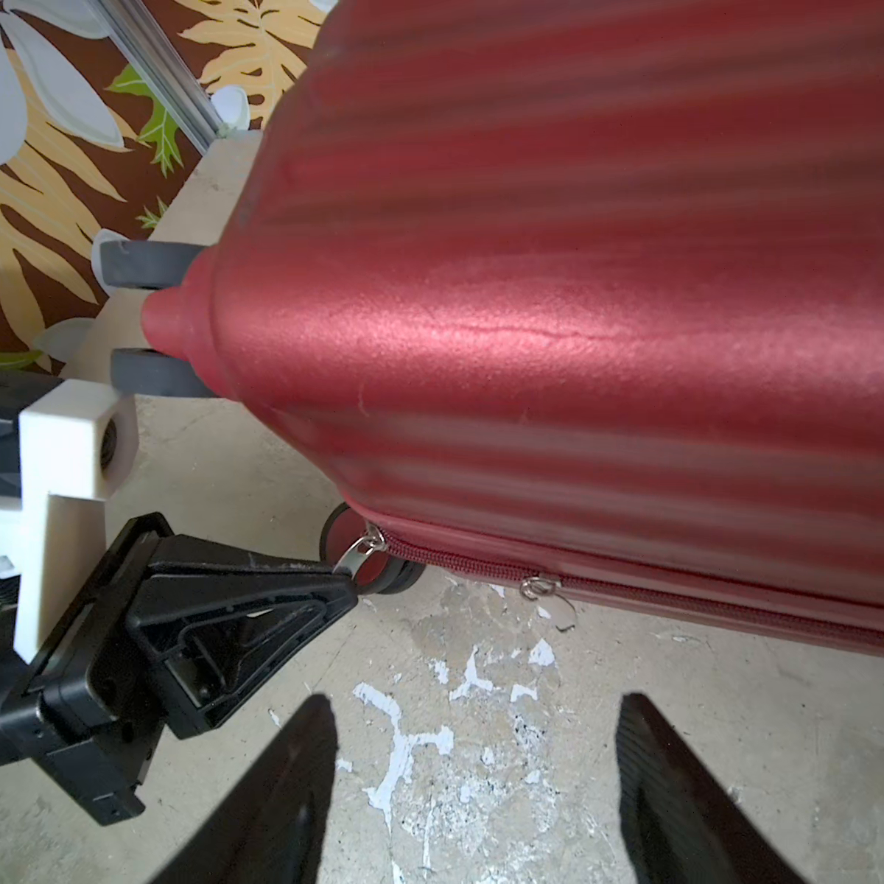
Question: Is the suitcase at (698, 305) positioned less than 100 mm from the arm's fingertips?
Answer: yes

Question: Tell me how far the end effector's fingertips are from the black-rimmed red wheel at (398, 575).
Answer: 22.6 cm

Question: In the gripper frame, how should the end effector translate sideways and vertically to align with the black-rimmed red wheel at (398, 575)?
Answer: left: 4.7 cm and down: 12.4 cm

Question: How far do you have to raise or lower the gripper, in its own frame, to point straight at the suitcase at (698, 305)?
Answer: up: 6.8 cm

